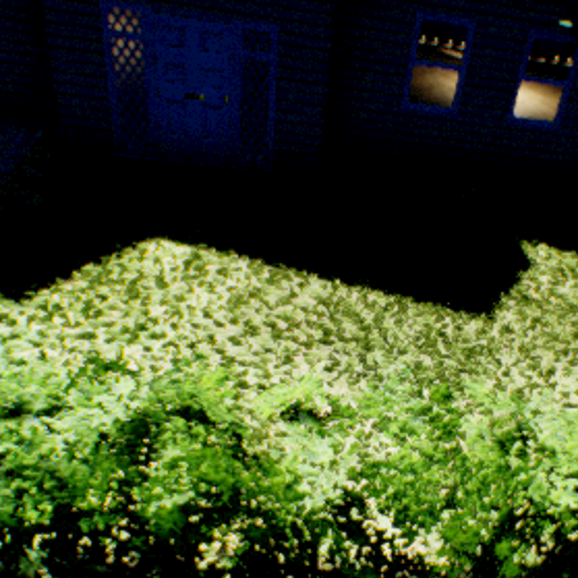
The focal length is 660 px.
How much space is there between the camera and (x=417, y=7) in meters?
11.6

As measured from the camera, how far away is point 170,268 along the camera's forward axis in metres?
8.90

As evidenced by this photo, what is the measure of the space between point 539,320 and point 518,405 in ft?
14.4

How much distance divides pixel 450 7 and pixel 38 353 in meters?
8.62

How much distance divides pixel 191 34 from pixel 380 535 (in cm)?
891

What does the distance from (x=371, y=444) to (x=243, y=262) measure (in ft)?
12.1

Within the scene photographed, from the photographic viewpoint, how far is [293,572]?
4199 millimetres

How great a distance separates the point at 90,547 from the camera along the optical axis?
4.23 m

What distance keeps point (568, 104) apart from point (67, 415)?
11.1m

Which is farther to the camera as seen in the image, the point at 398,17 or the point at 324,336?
the point at 398,17

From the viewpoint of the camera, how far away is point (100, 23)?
35.8 feet

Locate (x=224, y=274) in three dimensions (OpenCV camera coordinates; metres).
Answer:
(-0.75, -0.13, 8.93)

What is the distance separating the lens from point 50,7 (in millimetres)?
10839

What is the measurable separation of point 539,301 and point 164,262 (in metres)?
5.05

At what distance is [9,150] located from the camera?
1164 cm

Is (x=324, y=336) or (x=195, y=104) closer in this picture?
(x=324, y=336)

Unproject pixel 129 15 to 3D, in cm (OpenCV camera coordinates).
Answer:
(-390, -697, 1955)

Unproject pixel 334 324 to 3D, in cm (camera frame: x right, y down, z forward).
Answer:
(61, 46, 811)

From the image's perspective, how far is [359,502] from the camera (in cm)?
403

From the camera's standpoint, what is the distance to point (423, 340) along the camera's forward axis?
26.1ft
